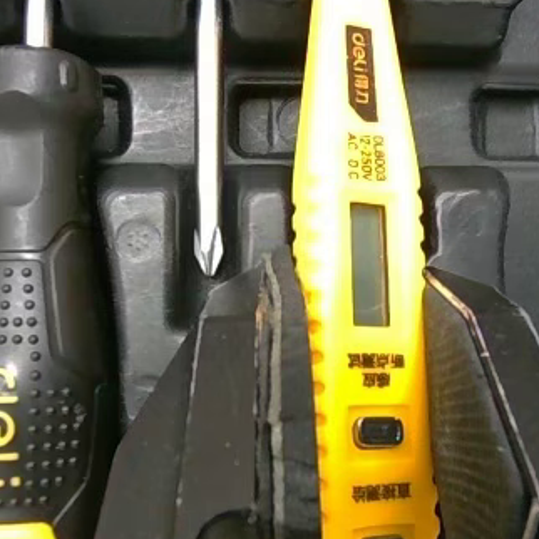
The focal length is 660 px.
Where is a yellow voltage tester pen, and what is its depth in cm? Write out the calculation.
Location: (359, 233)
Endpoints: (293, 248), (420, 240)
Apparent span = sqrt((420 - 293)^2 + (248 - 240)^2) = 127 px
True span ≈ 1.8 cm
Depth = focal length * true span / apparent span = 660 * 1.8 / 127 = 9.4 cm
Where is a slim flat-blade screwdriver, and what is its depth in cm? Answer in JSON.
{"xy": [213, 205], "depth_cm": 10.9}
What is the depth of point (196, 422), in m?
0.063
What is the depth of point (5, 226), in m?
0.100
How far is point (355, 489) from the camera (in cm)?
8.4
